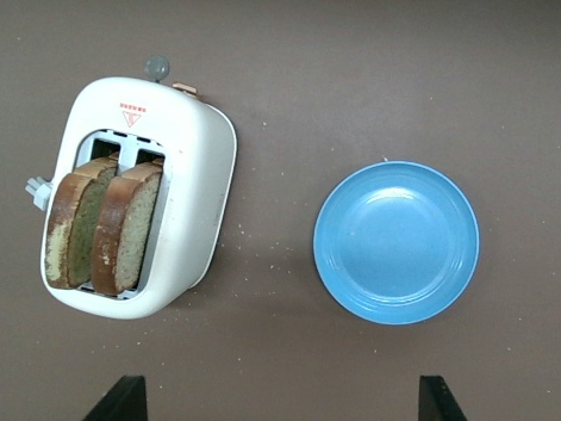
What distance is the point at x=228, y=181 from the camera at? 54.8 cm
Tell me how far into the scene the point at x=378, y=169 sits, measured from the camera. 54.4 cm
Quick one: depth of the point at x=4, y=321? 62.0 cm
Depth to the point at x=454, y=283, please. 54.9 cm
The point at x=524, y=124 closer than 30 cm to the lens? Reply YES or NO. NO
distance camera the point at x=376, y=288 56.8 cm
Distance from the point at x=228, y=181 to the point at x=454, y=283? 29.9 cm
